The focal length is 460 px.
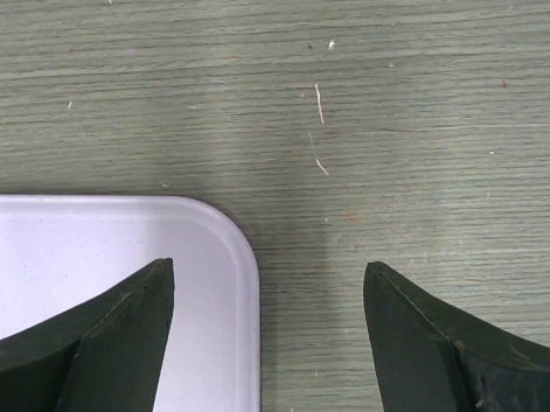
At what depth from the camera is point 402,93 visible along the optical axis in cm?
19.2

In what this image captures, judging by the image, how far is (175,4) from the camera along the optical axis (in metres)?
0.193

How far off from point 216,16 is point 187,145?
2.16 inches

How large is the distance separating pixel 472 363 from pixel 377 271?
0.066 m

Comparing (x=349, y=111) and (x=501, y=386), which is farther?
(x=349, y=111)

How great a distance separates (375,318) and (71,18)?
0.172 m

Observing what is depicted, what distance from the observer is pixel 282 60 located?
193mm

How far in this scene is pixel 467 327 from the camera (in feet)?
0.291

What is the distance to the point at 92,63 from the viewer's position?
0.637 ft

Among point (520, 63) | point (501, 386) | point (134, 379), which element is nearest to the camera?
point (501, 386)

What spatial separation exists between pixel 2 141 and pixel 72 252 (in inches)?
2.23

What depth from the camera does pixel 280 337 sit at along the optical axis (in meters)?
0.196

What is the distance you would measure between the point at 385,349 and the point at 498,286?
9.6 cm

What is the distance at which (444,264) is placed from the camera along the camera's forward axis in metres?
0.194

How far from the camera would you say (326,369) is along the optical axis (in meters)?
0.196

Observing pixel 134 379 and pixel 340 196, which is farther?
pixel 340 196

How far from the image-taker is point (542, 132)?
0.192 metres

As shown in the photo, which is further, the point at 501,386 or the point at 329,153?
the point at 329,153

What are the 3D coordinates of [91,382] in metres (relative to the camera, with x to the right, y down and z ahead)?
(-0.034, 0.033, 0.085)

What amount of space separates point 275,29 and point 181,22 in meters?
0.039

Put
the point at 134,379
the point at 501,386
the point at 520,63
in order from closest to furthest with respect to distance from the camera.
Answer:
the point at 501,386 → the point at 134,379 → the point at 520,63

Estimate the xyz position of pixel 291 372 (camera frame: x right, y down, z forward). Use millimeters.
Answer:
(7, 72, 196)

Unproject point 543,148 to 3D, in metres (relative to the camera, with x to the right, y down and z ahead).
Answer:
(0.113, -0.024, 0.192)
